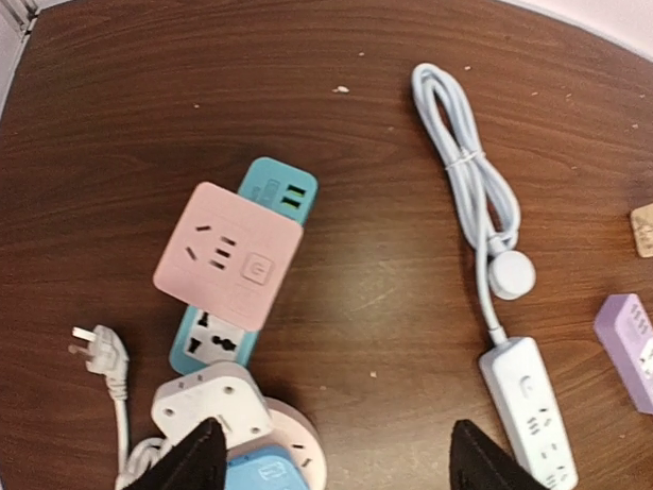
The distance from the camera to the point at (63, 276) is 24.0cm.
The point at (144, 400) is at a depth of 23.2cm.
The actual distance between the point at (63, 276) and the point at (144, 400) is close to 12.1cm.
The z-distance from the camera to the point at (370, 129) is 29.1cm.
From the camera's viewpoint, the farther of the point at (151, 306) and the point at (408, 112) is the point at (408, 112).
